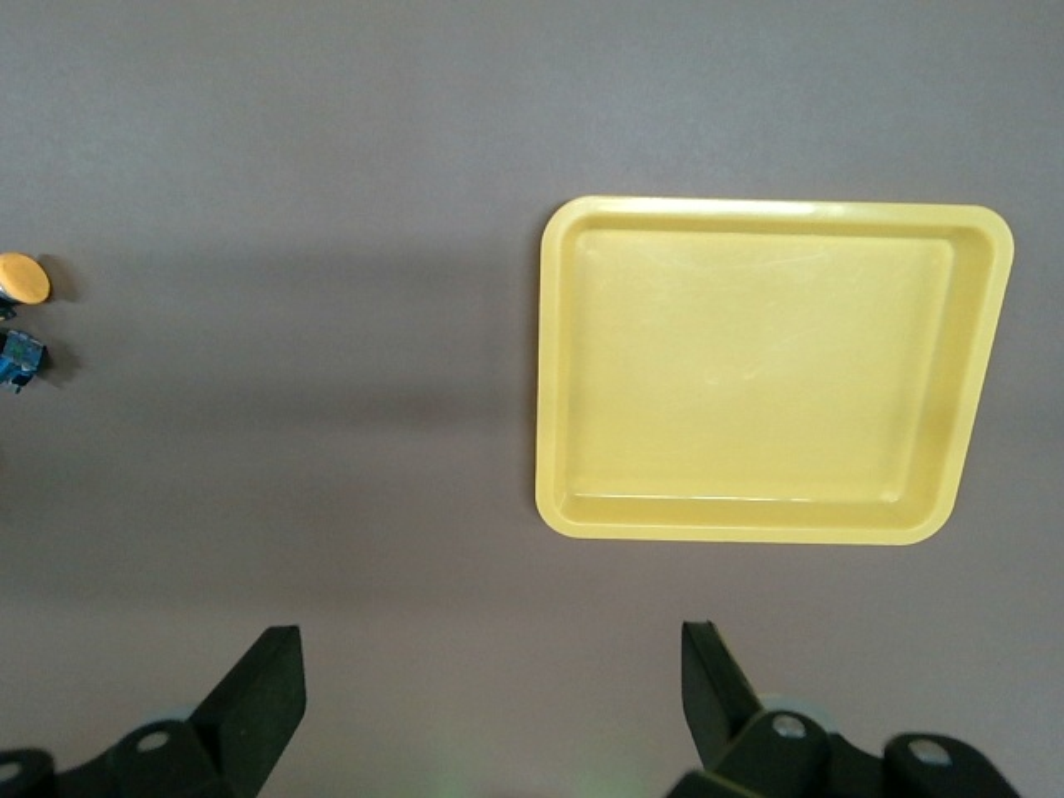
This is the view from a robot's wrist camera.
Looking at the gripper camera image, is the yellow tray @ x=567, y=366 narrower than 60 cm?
yes
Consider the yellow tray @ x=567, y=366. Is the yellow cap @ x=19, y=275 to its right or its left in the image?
left
